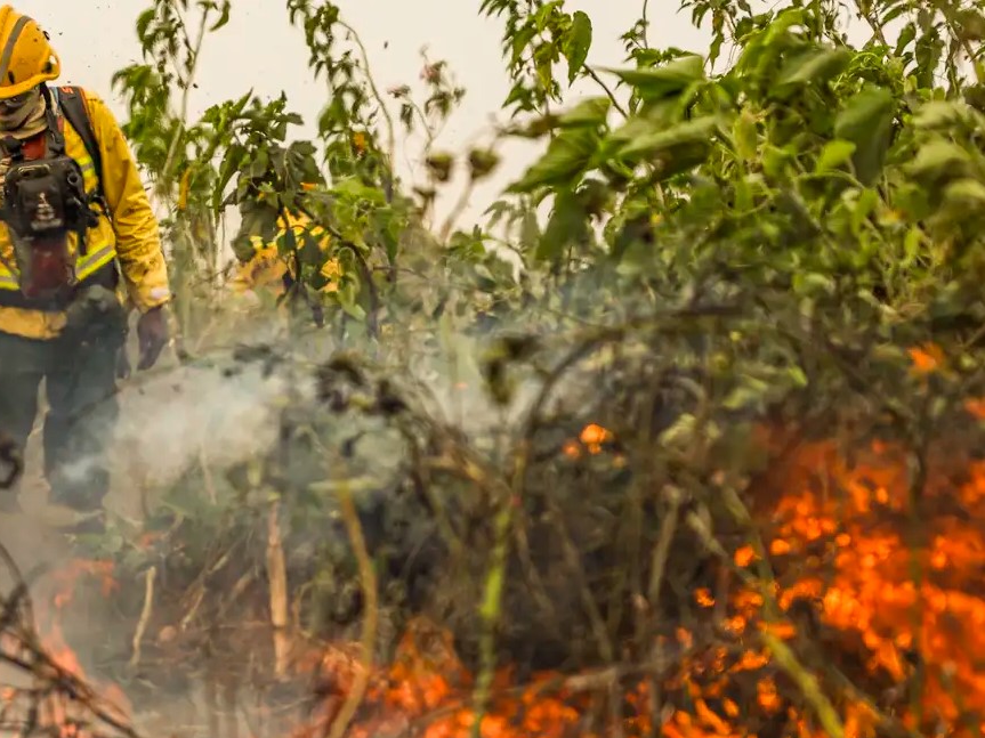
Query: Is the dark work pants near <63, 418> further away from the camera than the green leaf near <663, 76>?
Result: yep
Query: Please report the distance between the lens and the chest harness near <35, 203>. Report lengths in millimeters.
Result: 4860 millimeters
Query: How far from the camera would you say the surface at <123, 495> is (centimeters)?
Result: 418.4 centimeters
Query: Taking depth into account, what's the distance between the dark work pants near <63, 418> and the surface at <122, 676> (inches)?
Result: 45.1 inches
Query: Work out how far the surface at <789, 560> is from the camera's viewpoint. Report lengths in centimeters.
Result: 360.7 centimeters
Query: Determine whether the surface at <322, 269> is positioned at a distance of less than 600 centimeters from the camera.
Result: yep
